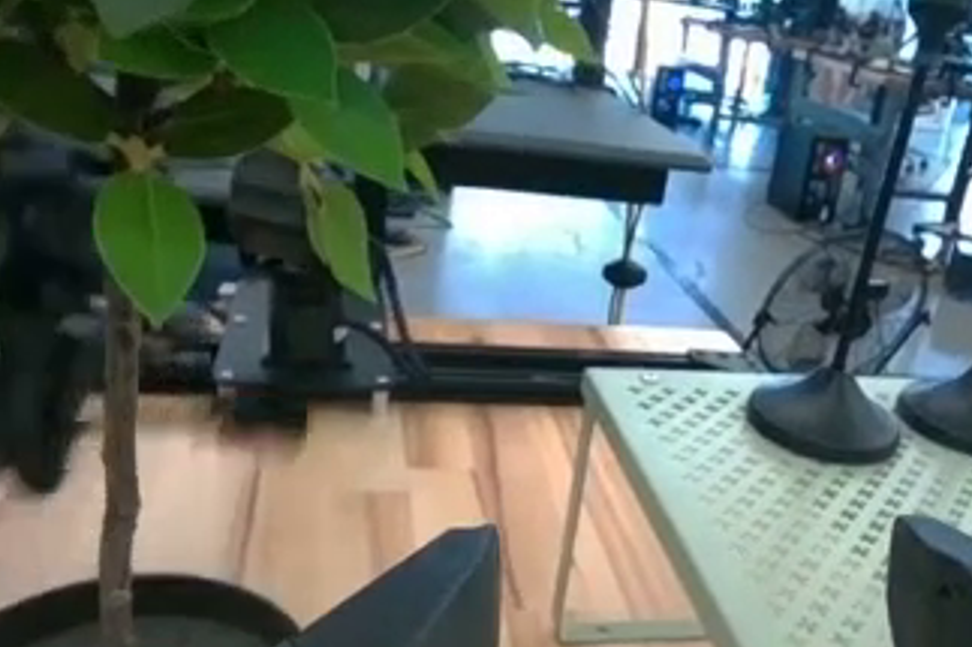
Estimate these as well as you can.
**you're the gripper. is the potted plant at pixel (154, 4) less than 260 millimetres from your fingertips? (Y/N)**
Y

